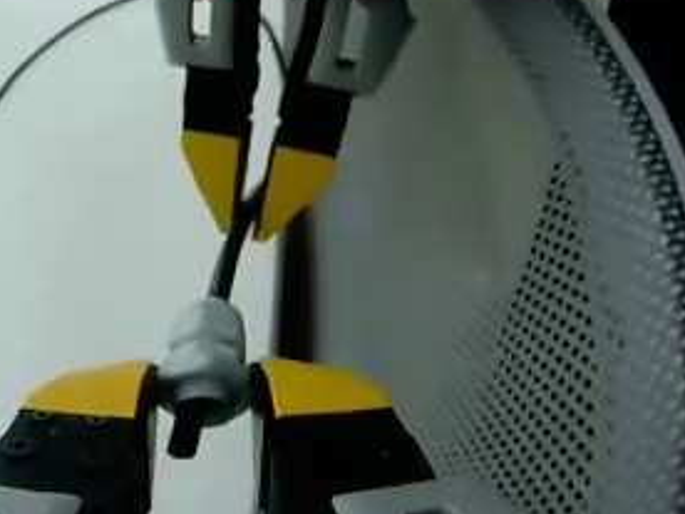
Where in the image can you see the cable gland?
[199,356]

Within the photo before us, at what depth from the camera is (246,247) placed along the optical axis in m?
0.362

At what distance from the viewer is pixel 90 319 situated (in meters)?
0.349

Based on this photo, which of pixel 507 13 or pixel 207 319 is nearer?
pixel 207 319

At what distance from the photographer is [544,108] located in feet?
0.483

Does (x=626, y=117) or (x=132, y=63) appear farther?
(x=132, y=63)

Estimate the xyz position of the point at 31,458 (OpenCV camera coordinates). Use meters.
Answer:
(-0.044, 0.034, 0.066)

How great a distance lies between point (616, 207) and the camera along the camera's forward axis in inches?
4.62

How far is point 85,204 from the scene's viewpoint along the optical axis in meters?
0.393

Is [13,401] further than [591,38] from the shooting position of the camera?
Yes

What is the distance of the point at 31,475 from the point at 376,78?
5.33 inches

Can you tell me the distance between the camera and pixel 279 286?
1.151 ft

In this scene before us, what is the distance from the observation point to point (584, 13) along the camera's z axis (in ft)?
0.418

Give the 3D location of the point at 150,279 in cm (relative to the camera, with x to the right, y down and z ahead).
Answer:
(-13.6, 1.9, 36.0)

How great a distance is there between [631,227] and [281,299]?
0.867 ft

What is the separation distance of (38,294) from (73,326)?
0.047 metres

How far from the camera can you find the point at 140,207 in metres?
0.387

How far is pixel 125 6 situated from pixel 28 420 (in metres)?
0.569
